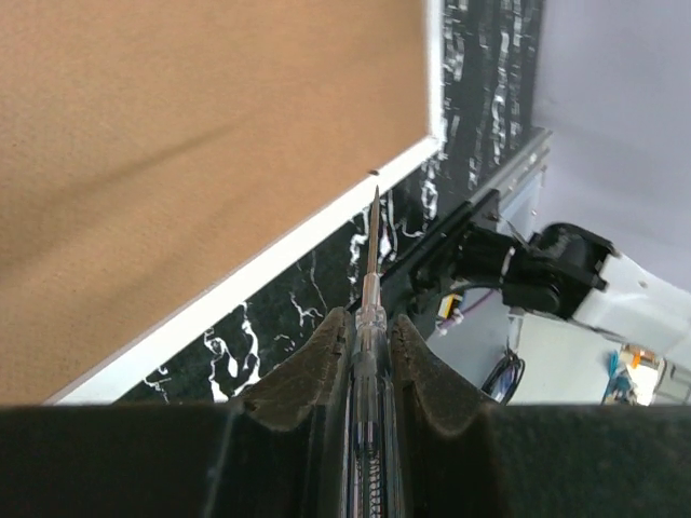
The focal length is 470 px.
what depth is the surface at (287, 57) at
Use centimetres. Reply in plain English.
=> I'd say 22.5 cm.
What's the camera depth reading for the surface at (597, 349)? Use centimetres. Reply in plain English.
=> Roughly 278.3 cm from the viewpoint.
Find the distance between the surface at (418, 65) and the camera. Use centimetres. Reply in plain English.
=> I'd estimate 31.3 cm.
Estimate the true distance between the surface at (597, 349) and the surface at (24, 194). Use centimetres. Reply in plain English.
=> 316.9 cm or so.
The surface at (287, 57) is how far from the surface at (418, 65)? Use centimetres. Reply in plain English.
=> It comes to 12.2 cm.
